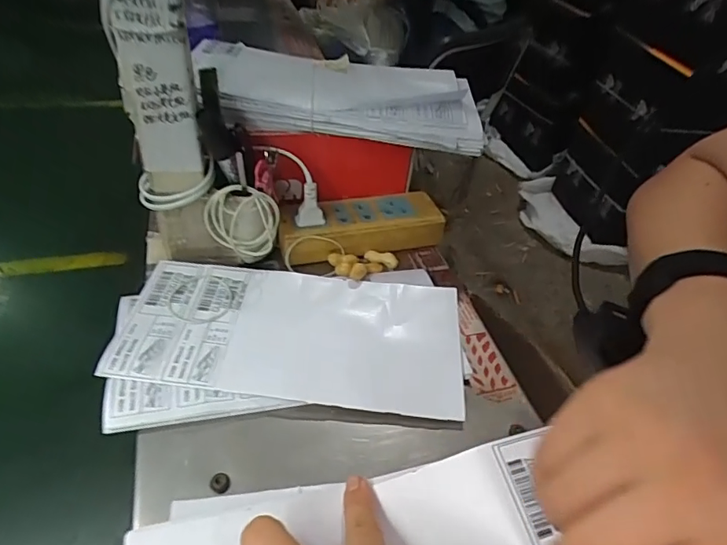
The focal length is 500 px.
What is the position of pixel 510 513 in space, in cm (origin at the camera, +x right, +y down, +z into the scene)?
(7.8, 12.7, 26.6)

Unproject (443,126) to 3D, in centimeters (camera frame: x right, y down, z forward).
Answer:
(6.8, -12.5, 42.9)

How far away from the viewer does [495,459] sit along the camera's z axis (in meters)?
0.281

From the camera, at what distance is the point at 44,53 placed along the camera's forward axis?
0.600m

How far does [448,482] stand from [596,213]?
5.054 feet

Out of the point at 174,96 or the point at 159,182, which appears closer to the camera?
the point at 174,96

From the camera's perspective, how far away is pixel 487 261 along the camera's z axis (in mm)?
1578

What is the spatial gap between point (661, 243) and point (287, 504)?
278 mm

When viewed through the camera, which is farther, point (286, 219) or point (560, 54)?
point (560, 54)

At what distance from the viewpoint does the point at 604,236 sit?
5.263 feet

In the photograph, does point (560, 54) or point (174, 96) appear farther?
point (560, 54)

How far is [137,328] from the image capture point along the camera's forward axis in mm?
365

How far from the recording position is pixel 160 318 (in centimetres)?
37.4

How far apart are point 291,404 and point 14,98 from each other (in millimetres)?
602

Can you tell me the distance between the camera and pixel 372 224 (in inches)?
17.91

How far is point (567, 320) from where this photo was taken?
1491mm

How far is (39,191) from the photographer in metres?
0.762

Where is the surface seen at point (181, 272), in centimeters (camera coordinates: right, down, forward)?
(-15.0, 0.0, 41.5)

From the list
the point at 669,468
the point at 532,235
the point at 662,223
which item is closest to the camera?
the point at 669,468

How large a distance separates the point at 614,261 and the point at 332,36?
114.4 centimetres

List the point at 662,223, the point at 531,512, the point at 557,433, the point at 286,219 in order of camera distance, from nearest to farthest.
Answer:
the point at 557,433, the point at 531,512, the point at 662,223, the point at 286,219

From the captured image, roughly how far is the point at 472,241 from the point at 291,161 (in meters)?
1.241

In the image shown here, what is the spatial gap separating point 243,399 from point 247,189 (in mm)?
162
